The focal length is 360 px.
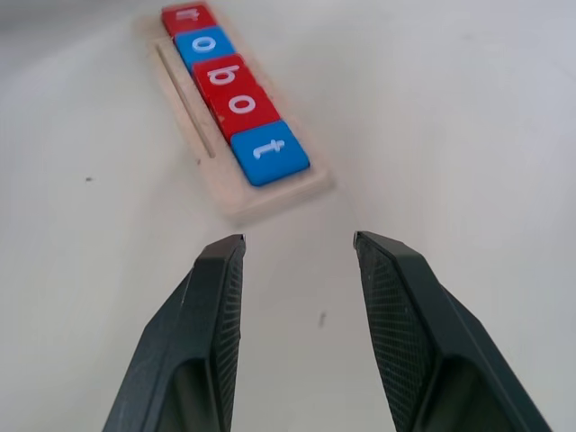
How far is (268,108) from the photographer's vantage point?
0.637 feet

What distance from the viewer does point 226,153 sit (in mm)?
187

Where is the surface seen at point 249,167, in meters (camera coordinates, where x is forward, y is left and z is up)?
(0.176, 0.016, 0.024)

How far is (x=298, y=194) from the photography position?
0.599 ft

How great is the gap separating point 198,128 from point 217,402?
0.530 ft

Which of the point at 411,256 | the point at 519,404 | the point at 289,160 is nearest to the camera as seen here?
the point at 519,404

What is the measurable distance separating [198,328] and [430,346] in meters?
0.040

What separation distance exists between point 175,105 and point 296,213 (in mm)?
103

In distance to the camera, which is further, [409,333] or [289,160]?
[289,160]

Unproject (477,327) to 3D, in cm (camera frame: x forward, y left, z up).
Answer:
(6.3, -3.5, -2.0)

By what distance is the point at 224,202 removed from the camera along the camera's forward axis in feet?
0.577

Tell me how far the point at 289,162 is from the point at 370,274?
0.100m

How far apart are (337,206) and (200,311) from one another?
0.126m

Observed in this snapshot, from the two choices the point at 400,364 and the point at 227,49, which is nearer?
the point at 400,364

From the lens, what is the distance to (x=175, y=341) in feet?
0.198

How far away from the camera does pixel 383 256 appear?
0.263 ft

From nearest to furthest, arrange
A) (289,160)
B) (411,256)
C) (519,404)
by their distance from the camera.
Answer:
(519,404) < (411,256) < (289,160)

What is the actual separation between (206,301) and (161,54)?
216 mm

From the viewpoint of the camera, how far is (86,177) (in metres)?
0.188

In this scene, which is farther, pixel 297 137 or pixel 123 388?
pixel 297 137

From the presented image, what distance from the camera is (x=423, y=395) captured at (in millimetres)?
62

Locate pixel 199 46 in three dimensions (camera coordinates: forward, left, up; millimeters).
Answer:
(220, 52, 106)

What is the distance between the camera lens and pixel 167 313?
6.6 cm
